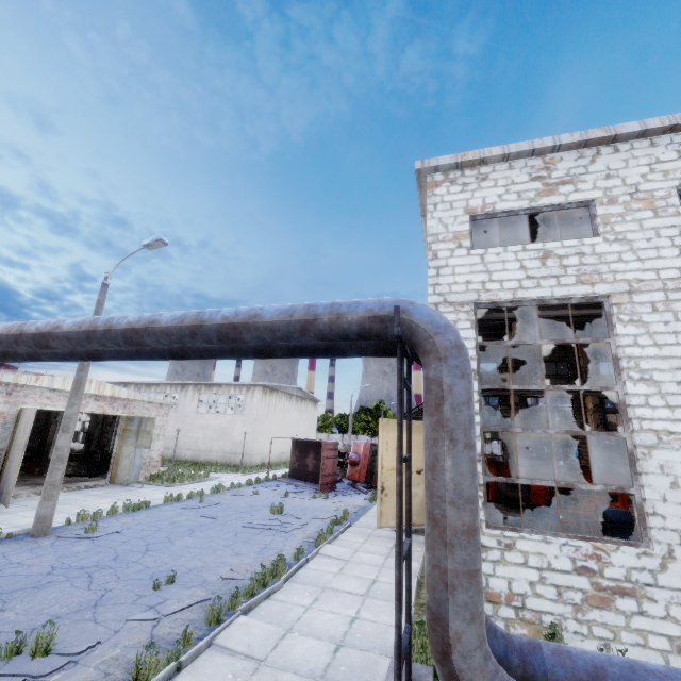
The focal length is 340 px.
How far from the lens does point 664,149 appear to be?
26.9ft

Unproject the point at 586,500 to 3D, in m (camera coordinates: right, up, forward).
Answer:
(11.52, -7.49, 15.93)

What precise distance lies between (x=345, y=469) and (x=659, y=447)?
24376 millimetres

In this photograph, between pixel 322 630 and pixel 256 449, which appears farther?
pixel 256 449

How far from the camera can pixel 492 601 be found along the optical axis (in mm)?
6812

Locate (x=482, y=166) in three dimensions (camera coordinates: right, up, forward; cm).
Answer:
(396, 485, 950)

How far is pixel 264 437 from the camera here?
112 feet

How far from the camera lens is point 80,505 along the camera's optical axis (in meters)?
14.7

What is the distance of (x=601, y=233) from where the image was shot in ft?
26.6

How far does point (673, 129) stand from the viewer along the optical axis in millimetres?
8133

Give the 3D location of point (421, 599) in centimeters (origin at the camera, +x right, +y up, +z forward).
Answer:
(188, -598, 786)

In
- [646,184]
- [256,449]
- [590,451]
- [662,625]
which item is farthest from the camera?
[256,449]

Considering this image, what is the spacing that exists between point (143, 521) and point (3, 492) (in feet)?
21.5

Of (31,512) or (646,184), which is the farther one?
(31,512)

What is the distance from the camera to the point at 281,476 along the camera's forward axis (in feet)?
87.4

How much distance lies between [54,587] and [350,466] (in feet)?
61.5

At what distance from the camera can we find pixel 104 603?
688cm

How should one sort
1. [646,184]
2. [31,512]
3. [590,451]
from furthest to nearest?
[590,451], [31,512], [646,184]

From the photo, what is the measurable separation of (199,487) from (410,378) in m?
20.0

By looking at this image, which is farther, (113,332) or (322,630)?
(322,630)

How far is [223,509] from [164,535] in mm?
4445

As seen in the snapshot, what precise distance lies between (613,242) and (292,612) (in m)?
10.8

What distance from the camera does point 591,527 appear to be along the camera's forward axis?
46.4 ft
